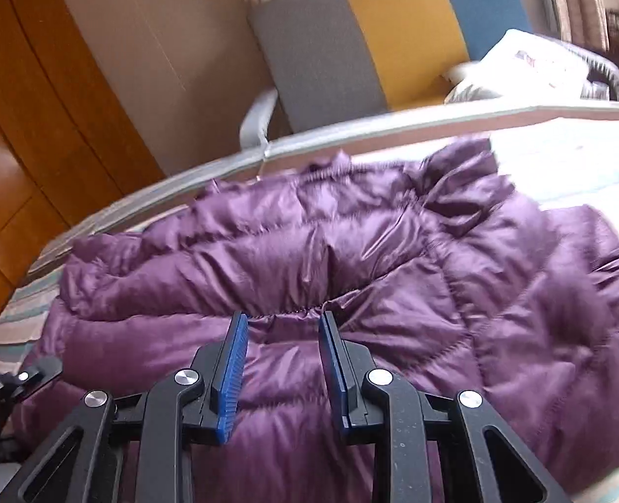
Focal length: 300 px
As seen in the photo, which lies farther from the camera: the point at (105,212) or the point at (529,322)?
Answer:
point at (105,212)
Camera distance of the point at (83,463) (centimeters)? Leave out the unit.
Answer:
4
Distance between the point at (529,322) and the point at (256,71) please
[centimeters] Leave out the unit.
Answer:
141
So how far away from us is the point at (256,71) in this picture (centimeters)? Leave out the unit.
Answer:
118
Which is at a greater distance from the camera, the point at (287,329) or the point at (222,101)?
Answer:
point at (222,101)
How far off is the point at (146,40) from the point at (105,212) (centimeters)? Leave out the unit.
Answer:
111
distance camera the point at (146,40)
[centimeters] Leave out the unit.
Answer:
106
